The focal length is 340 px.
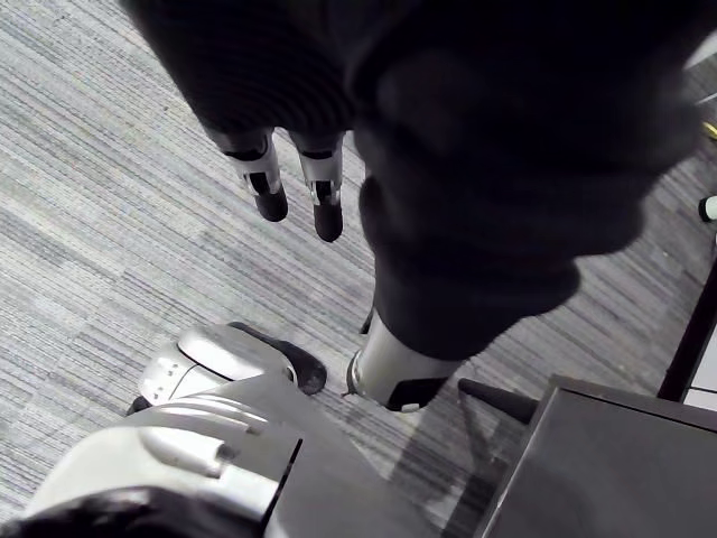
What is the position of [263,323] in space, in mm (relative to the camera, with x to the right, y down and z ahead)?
(-179, 72, 588)

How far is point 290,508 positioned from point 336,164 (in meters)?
0.143

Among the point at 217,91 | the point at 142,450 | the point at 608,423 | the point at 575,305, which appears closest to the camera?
the point at 217,91

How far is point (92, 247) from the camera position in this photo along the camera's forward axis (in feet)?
1.780

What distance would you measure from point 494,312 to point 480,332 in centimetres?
1.5

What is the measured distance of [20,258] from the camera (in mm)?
522

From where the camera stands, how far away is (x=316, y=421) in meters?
0.215

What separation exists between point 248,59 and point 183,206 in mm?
582

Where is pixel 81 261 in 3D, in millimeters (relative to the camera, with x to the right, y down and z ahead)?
(-453, -32, 539)

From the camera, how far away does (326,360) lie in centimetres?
60.6

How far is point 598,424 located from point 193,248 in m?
0.608

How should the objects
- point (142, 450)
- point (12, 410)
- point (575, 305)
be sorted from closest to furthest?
point (142, 450), point (12, 410), point (575, 305)

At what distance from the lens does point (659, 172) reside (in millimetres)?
55

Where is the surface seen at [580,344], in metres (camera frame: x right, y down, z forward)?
(0.461, 0.135, 0.732)

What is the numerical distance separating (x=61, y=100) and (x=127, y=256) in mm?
269

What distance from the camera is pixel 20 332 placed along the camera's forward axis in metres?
0.519

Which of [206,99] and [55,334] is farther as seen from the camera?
[55,334]

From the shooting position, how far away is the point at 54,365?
0.527 metres

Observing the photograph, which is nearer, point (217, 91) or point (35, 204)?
point (217, 91)

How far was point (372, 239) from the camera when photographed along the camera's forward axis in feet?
0.251

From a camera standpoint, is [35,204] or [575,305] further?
[575,305]

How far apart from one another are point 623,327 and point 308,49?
0.922m

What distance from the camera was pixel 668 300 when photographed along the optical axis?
79.3 centimetres
